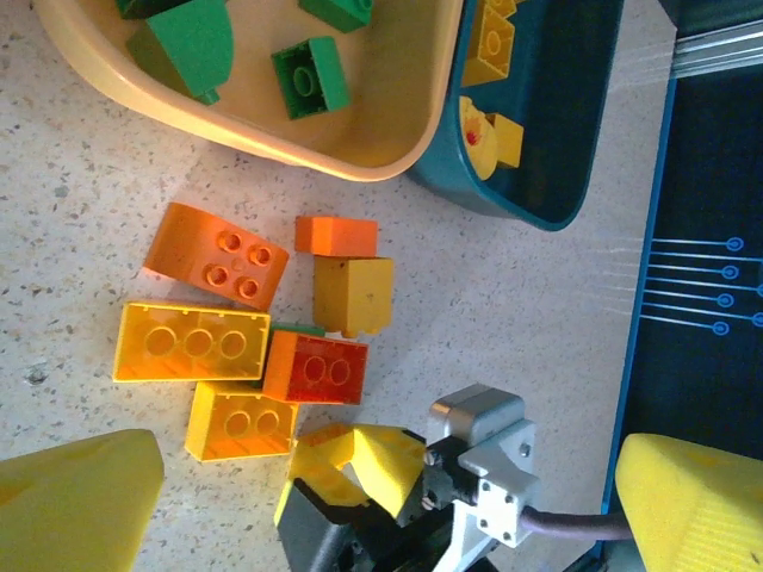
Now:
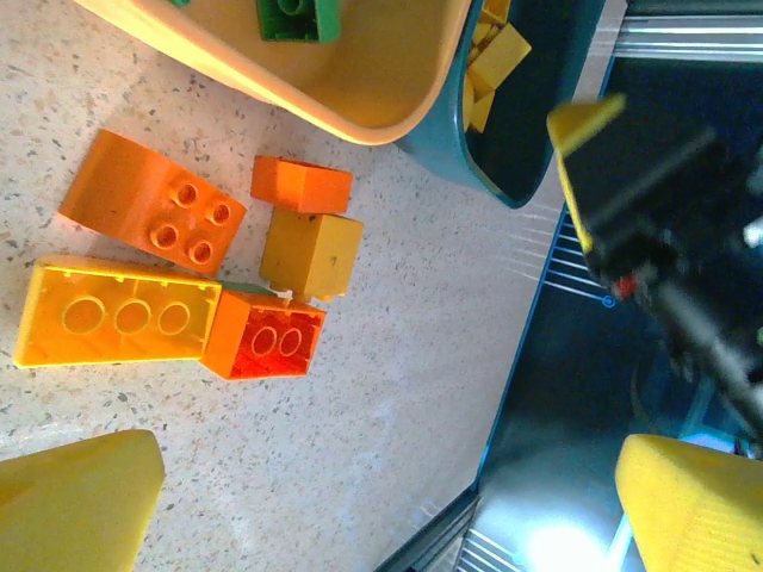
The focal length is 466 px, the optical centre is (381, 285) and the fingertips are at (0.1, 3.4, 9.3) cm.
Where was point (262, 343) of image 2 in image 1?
[313, 370]
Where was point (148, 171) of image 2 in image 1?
[202, 226]
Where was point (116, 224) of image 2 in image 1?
[181, 270]
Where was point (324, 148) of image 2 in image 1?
[359, 199]
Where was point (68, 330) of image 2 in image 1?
[150, 353]
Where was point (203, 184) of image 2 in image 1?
[246, 233]
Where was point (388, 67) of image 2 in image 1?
[392, 119]
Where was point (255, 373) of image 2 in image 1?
[310, 398]
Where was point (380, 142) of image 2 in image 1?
[387, 177]
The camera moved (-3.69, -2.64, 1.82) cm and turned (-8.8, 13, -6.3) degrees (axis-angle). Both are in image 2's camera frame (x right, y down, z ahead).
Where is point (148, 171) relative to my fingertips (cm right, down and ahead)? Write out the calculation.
Match in image 1: (202, 226)
Lens distortion: small
Without the rotation = (202, 226) rotated by (8.8, -13, 6.3) degrees = (70, 109)
Parallax in x = 70 − 148 = -78 px
Pixels from centre = 70 − 381 = -311 px
Depth = (focal length × move right − pixels from centre × move ahead) / parallax = (466 × (-3.69) − (-311) × 1.82) / (-78) = (-1719.54 − (-566.02)) / (-78) = -1153.52 / (-78) = 14.8 cm
Right of the camera = (x − centre x) × depth / focal length = (148 − 381) × 14.8 / 466 = -7.4 cm
Down from the camera = (y − centre y) × depth / focal length = (171 − 285) × 14.8 / 466 = -3.6 cm
From the fingertips = (right, down, depth) − fingertips = (-7.4, -3.6, 14.8) − (0.1, 3.4, 9.3) = (-7.5, -7.0, 5.5) cm
If I closed now, would that point be between the fingertips? no
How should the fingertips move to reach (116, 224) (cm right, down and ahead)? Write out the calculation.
Match in image 1: (181, 270)
Lens distortion: small
Without the rotation = (181, 270) rotated by (8.8, -13, 6.3) degrees = (41, 158)
Parallax in x = 41 − 116 = -75 px
Pixels from centre = 41 − 381 = -340 px
Depth = (focal length × move right − pixels from centre × move ahead) / parallax = (466 × (-3.69) − (-340) × 1.82) / (-75) = (-1719.54 − (-618.8)) / (-75) = -1100.74 / (-75) = 14.7 cm
Right of the camera = (x − centre x) × depth / focal length = (116 − 381) × 14.7 / 466 = -8.4 cm
Down from the camera = (y − centre y) × depth / focal length = (224 − 285) × 14.7 / 466 = -1.9 cm
From the fingertips = (right, down, depth) − fingertips = (-8.4, -1.9, 14.7) − (0.1, 3.4, 9.3) = (-8.5, -5.3, 5.4) cm
If I closed now, would that point be between the fingertips? no
